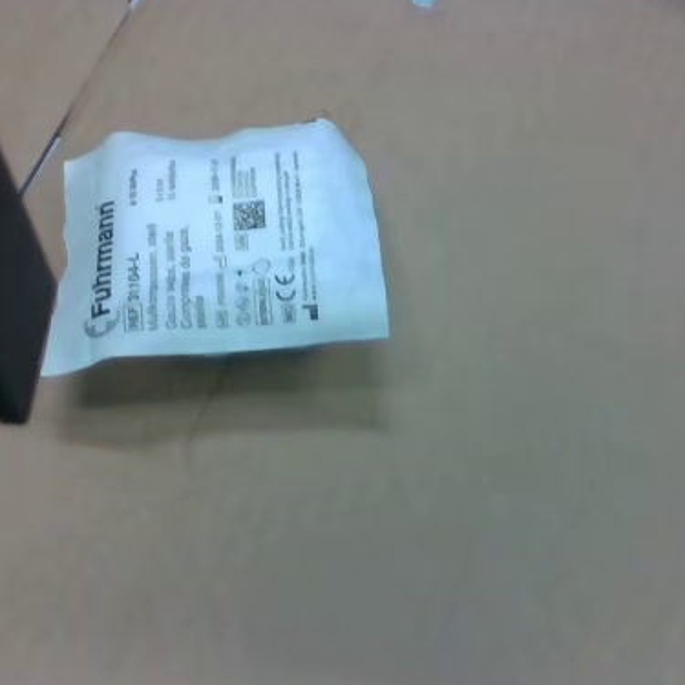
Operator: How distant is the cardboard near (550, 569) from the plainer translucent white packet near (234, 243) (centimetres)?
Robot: approx. 11.5 centimetres
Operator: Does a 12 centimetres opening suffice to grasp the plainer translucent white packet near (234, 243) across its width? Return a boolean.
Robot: true
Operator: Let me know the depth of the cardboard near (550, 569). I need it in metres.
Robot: approx. 0.287 metres
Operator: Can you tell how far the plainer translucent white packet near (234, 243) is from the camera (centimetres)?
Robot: approx. 28.4 centimetres
